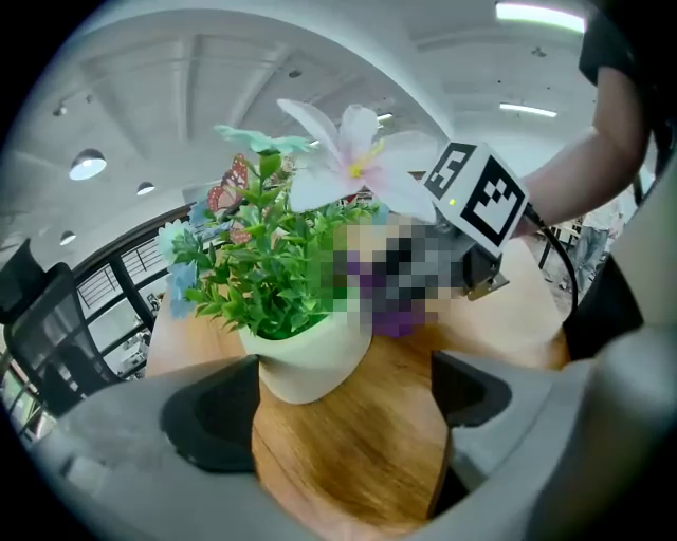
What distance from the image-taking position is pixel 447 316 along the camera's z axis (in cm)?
18.9

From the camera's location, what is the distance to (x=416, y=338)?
16.7cm

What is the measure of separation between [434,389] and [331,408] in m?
0.09

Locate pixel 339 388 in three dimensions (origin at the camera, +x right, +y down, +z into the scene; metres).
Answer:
(-0.003, 0.106, 0.129)

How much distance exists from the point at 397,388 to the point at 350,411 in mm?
46

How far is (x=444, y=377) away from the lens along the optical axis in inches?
3.11

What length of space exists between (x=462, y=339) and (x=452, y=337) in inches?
0.53

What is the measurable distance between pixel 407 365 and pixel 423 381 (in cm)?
2.3

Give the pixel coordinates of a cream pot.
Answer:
(308, 358)

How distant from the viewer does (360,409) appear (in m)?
0.11

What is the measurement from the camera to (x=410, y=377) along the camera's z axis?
0.424ft

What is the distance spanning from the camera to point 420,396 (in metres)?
0.11

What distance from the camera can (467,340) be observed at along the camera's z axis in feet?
0.50

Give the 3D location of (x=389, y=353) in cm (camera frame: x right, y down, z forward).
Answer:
(5.0, 8.5, 15.6)

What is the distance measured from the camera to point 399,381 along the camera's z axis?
12.8cm
